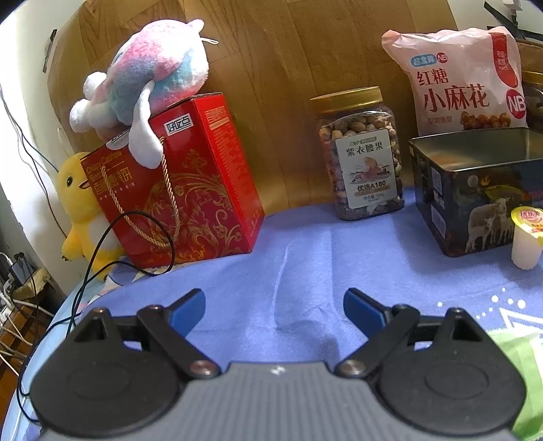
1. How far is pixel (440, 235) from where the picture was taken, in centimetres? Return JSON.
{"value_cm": 20.3}
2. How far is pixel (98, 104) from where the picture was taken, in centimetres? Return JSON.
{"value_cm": 22.0}
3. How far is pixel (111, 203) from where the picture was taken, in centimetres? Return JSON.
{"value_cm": 29.0}
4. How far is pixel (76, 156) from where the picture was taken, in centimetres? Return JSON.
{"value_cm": 28.4}
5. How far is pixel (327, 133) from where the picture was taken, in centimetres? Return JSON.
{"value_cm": 26.3}
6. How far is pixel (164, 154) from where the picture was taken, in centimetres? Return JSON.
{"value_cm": 24.3}
